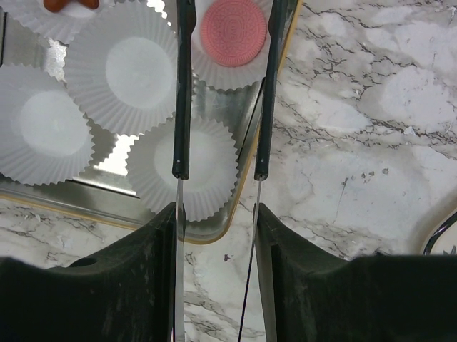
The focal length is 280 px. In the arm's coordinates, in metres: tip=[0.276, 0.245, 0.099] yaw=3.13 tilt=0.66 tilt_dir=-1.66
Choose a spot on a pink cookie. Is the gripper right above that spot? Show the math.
Pink cookie: pixel (230, 32)
Where the gripper would land: (218, 183)
Error right in the image ~ 0.011 m
Error up in the image ~ 0.104 m
Image right, in the arm's axes = (cos(yaw), sin(yaw)) = (cos(3.13), sin(3.13)) = (-1.000, 0.012)
Image up, in the arm's axes = (-sin(yaw), cos(yaw)) = (-0.012, -1.000)
Move = error right * image right + error up * image up = 0.011 * (-1.000, 0.012) + 0.104 * (-0.012, -1.000) = (-0.012, -0.104) m
New position = tip + move = (0.276, 0.245) + (-0.012, -0.104) = (0.264, 0.141) m
Distance to move = sqrt((-0.012)**2 + (-0.104)**2) = 0.105 m
Lined up (within 0.02 m)? 0.105 >= 0.02, so no
